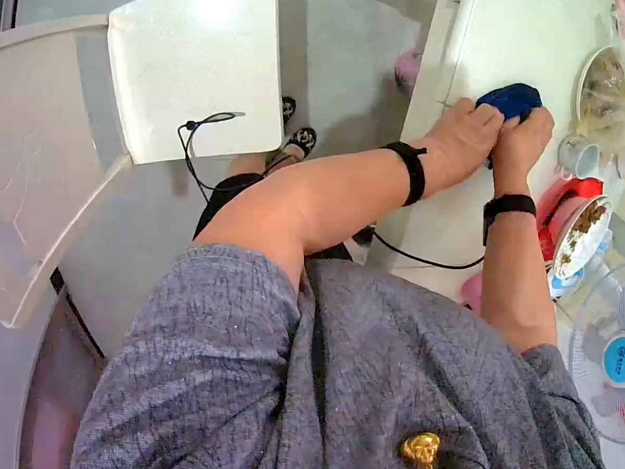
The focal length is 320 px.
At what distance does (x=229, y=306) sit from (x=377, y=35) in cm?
111.7

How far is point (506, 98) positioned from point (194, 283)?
464 millimetres

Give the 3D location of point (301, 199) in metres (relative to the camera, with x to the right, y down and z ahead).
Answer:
(-0.009, -0.027, 0.249)

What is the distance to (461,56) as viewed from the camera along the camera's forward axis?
0.35 meters

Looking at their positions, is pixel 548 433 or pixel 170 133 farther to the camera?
pixel 170 133

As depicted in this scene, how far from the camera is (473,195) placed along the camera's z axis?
0.51m

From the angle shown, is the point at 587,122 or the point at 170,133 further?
the point at 170,133

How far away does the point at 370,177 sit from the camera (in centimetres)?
29.4

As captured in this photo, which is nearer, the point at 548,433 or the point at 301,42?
the point at 548,433

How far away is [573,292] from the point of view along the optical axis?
0.63 meters

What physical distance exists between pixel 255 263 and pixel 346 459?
12.3 centimetres

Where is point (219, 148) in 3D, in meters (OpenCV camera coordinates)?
(-0.210, -0.187, 0.677)

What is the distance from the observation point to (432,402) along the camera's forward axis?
15.8 cm

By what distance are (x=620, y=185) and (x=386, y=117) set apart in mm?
835

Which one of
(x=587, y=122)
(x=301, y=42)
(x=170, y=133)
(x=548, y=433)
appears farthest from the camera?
(x=301, y=42)

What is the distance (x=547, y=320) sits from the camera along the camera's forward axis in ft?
0.92

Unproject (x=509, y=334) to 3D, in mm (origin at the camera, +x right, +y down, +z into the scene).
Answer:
(208, 110, 285)

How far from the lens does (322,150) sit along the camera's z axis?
1134 millimetres

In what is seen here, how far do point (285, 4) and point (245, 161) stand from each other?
20.84 inches

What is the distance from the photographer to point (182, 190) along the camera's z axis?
4.146 feet

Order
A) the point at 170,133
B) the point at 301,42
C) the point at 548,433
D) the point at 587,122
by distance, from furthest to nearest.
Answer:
the point at 301,42, the point at 170,133, the point at 587,122, the point at 548,433

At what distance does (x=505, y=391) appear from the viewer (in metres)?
0.19

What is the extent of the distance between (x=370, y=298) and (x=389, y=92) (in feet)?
3.41
